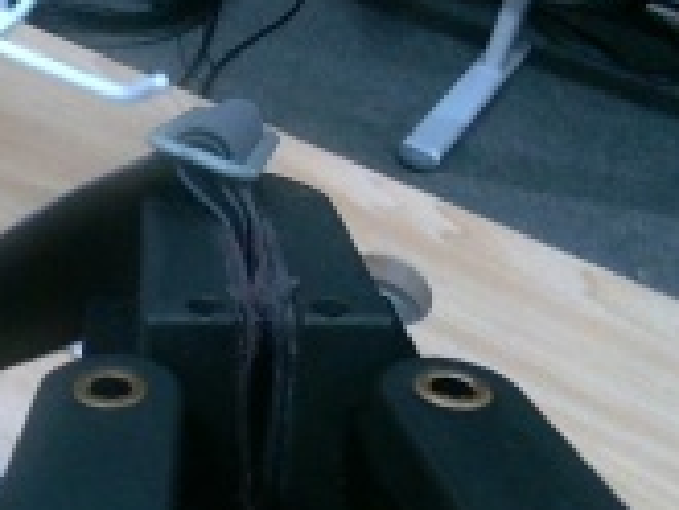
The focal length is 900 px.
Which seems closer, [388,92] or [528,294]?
[528,294]

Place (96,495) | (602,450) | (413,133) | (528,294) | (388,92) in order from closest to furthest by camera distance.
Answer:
(96,495) < (602,450) < (528,294) < (413,133) < (388,92)

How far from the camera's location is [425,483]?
6.9 centimetres

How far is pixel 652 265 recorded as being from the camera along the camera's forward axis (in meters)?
1.482

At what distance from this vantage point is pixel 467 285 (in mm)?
474

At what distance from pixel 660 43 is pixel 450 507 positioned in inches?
83.05

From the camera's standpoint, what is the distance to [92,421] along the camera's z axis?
0.066m

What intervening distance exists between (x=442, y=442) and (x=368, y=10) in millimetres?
1923

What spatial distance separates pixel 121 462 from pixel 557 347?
0.410 meters

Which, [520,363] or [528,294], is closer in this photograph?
[520,363]

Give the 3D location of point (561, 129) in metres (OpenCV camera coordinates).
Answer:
(0.383, -0.228, 1.716)

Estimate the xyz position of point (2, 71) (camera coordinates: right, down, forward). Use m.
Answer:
(-0.209, -0.115, 0.526)

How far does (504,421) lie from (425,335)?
370 mm

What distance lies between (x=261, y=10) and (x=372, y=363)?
1.844 metres

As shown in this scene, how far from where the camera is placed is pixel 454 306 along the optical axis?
46.0cm

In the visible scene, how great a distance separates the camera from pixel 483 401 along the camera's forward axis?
7.7 cm

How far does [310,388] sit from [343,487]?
0.010 meters

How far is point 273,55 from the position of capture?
5.653ft

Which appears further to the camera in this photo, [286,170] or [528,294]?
[286,170]

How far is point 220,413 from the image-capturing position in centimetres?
8.3

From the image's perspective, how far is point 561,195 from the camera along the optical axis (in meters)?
1.571

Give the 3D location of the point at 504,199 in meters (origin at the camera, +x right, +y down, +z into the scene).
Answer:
(0.253, -0.092, 1.529)

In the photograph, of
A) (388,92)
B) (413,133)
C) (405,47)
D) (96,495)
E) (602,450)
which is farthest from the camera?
(405,47)
